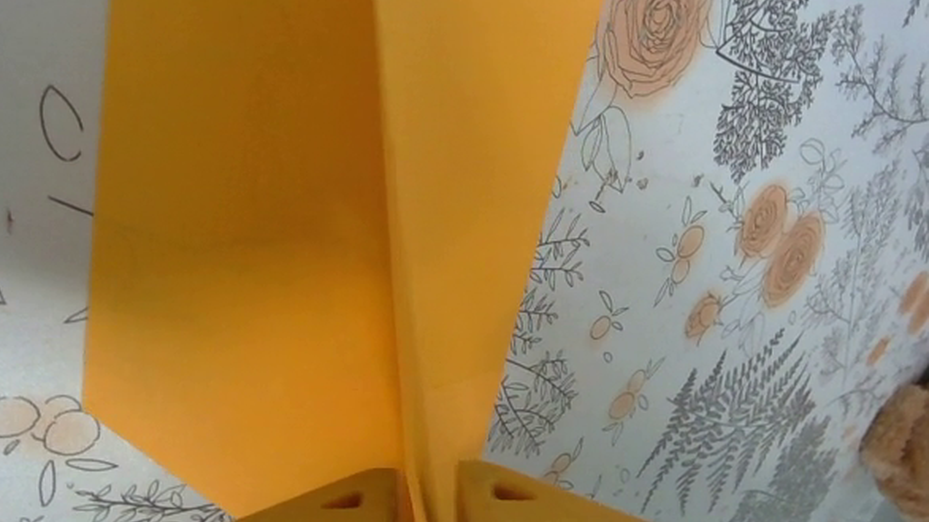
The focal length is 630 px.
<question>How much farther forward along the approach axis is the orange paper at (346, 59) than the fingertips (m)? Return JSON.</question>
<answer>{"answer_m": 0.040}</answer>
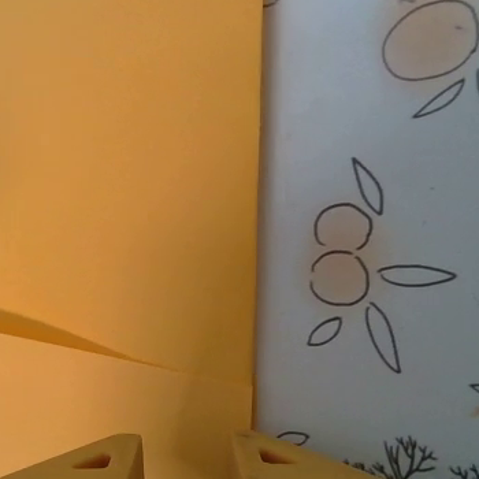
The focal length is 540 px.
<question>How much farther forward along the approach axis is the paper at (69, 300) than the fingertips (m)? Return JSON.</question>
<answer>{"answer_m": 0.030}</answer>
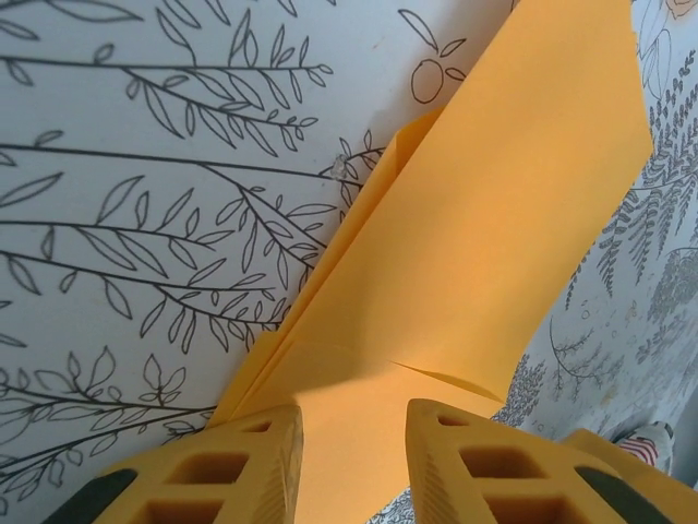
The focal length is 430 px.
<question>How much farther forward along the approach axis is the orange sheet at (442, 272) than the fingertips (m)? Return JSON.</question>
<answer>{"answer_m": 0.022}</answer>
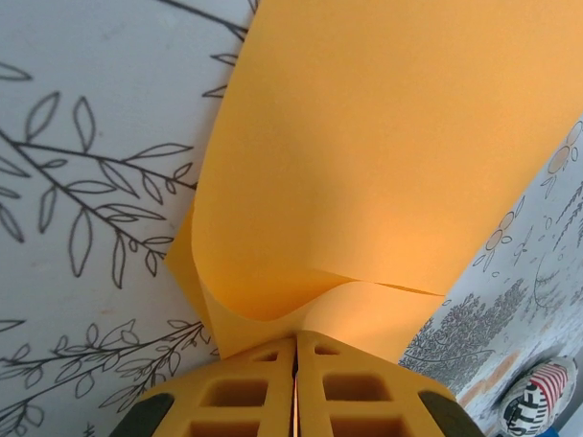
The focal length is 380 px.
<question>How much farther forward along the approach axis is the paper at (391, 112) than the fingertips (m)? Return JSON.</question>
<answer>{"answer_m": 0.006}</answer>
